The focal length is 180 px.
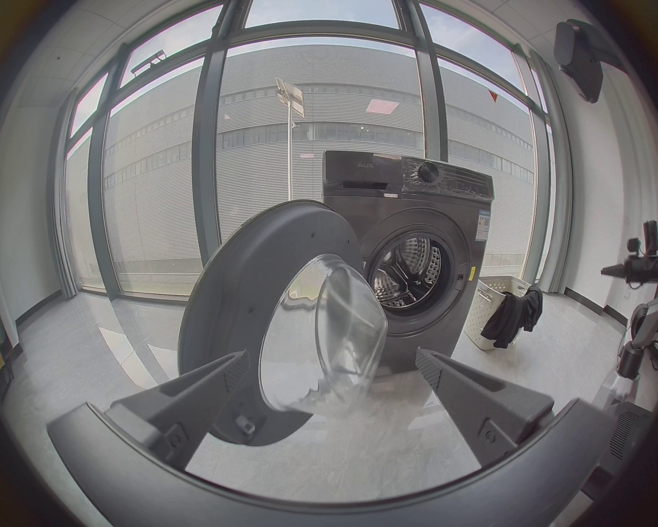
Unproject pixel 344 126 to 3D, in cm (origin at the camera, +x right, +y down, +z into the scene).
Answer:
(9.9, -84.1, 92.5)

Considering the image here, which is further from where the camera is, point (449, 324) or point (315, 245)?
point (449, 324)

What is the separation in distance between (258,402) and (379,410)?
573 mm

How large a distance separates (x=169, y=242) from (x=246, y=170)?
2.759 feet

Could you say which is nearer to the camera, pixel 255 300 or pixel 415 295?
pixel 255 300

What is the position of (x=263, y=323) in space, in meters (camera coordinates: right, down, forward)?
(-0.072, 0.066, 0.183)

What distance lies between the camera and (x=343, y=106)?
0.88m

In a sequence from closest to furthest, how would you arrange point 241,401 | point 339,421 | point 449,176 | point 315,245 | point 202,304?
point 202,304, point 241,401, point 315,245, point 449,176, point 339,421

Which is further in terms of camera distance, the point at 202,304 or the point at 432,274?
the point at 432,274

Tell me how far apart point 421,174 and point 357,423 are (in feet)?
2.69

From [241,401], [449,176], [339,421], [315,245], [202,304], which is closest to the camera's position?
[202,304]

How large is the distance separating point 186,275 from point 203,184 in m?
0.75

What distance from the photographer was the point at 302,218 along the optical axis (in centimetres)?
22.1

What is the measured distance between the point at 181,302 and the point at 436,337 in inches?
68.68

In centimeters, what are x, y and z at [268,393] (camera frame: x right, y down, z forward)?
(-7.8, 17.1, 19.5)

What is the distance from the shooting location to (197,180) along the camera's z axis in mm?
847

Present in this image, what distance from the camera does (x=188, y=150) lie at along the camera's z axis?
900mm

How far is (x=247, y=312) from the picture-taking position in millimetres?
164

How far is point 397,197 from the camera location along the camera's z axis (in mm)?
448

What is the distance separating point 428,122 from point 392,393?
1528 mm

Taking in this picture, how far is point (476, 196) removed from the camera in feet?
1.47

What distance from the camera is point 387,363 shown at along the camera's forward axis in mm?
641

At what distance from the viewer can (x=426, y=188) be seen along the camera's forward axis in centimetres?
43.8
